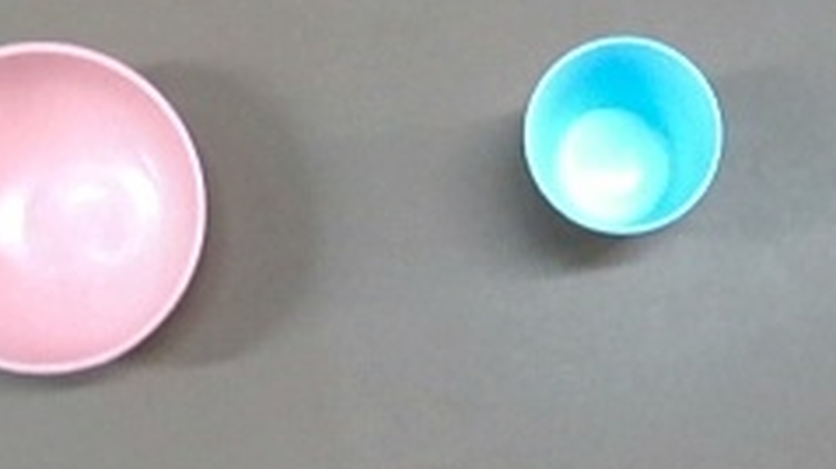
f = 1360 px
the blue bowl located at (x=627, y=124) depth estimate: 592 millimeters.
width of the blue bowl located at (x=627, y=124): 81 millimeters.
